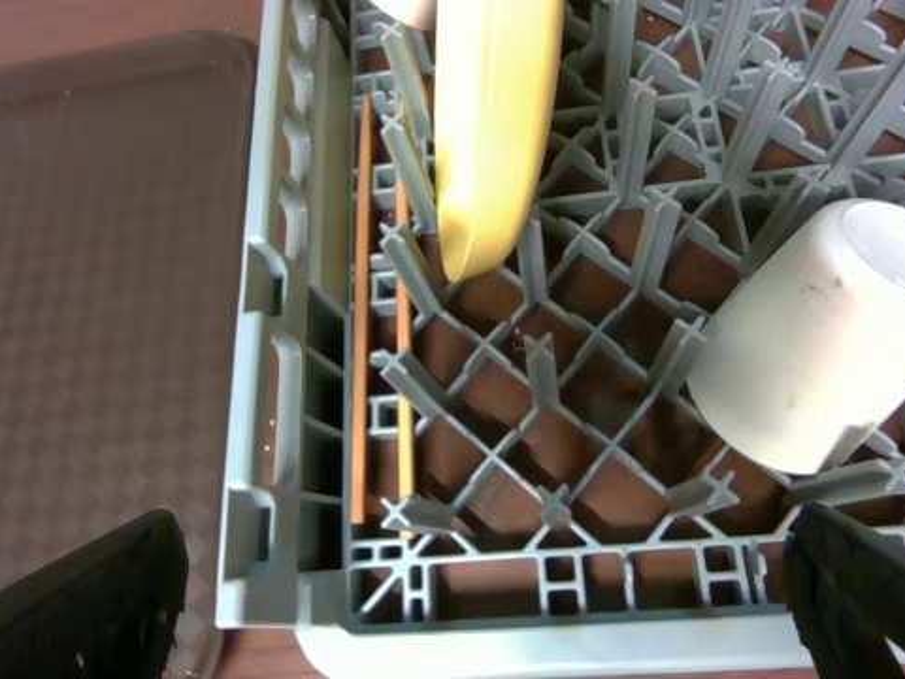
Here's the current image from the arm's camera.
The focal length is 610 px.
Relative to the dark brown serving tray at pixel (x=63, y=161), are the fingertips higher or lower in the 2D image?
In the 2D image, the fingertips appear lower than the dark brown serving tray at pixel (x=63, y=161).
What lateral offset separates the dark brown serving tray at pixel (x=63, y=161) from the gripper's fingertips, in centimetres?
Roughly 27.4 cm to the left for the dark brown serving tray at pixel (x=63, y=161).
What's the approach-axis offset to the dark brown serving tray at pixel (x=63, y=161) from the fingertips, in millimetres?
Approximately 338 mm.
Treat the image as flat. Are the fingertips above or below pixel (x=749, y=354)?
In the image, the fingertips are below pixel (x=749, y=354).
